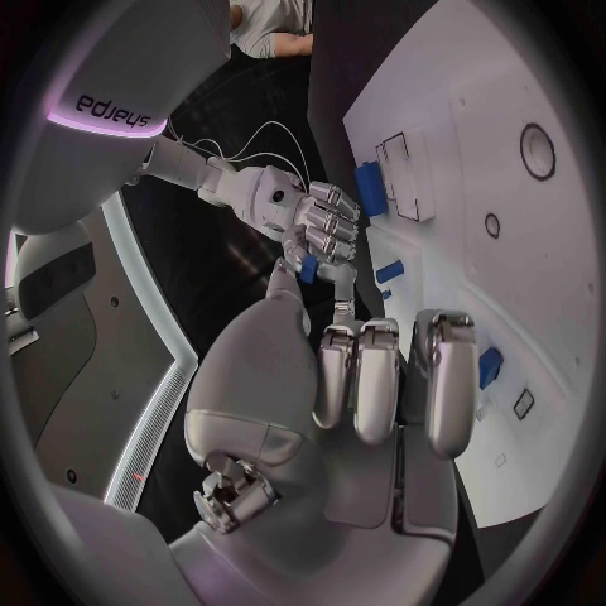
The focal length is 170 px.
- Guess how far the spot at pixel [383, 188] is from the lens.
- I'd say 18 centimeters.
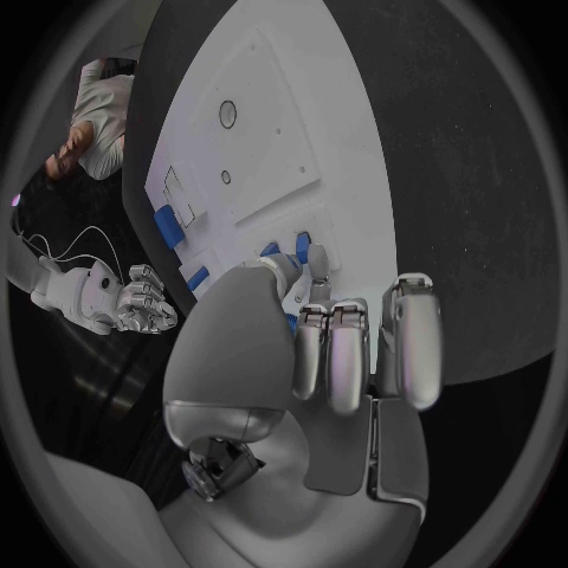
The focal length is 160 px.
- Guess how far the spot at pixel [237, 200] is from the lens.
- I'd say 15 centimeters.
